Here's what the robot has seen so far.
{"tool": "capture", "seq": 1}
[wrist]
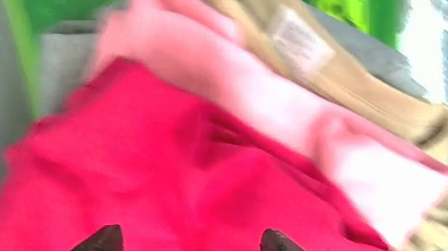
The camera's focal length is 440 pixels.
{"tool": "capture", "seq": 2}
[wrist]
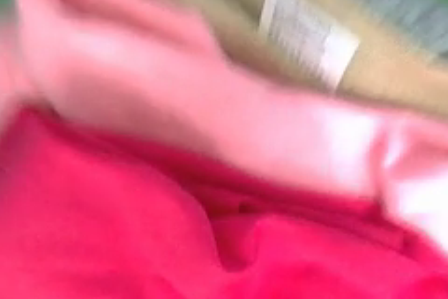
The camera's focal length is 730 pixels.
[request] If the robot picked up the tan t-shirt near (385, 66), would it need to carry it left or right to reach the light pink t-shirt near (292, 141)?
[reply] left
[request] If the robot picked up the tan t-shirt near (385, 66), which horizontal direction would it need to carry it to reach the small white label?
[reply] left
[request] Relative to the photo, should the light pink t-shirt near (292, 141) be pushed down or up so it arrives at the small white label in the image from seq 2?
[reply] up
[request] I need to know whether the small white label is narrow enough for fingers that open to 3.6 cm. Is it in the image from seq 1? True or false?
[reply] true
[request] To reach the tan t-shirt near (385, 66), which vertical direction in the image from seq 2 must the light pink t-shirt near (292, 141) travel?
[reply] up
